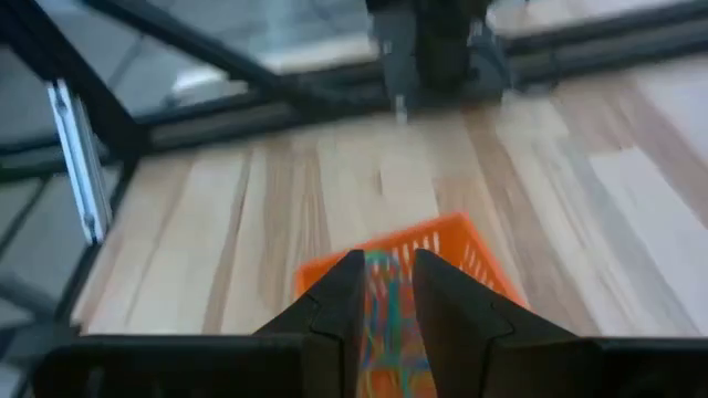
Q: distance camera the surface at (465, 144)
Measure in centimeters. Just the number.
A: 34.0
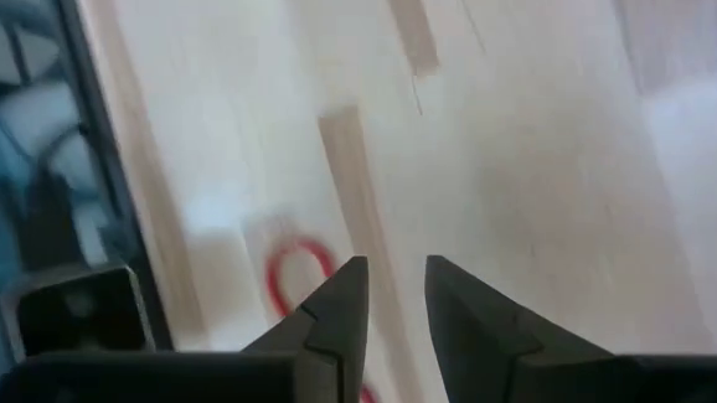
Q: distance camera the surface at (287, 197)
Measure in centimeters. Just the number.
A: 14.4
